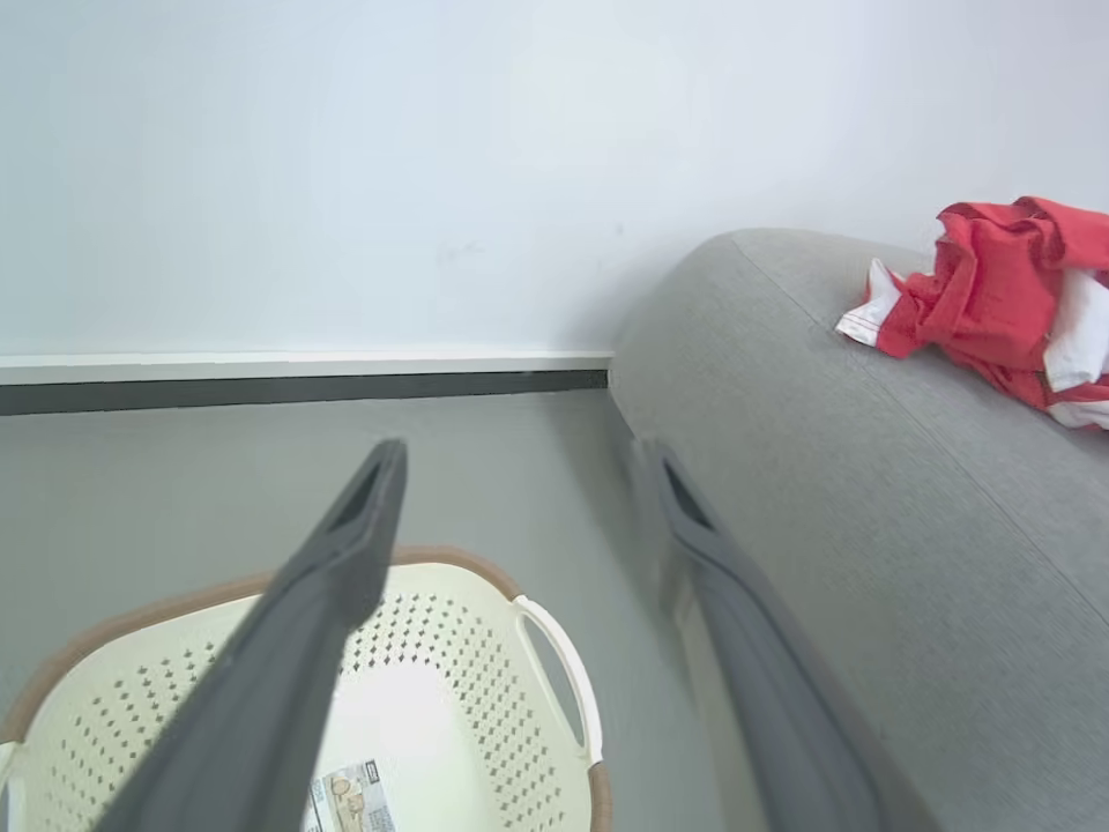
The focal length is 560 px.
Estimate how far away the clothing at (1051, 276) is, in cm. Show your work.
True size ≈ 13.7 cm
Opposite edges: (1005, 394), (1079, 209)
Size in pixels = √((1079 - 1005)² + (394 - 209)²) = 199 px
Distance from the camera = focal length × true size / size in pixels = 560 × 13.7 / 199 = 38.6 cm
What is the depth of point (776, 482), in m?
0.47
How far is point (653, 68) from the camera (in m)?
0.53
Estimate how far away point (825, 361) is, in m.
0.46
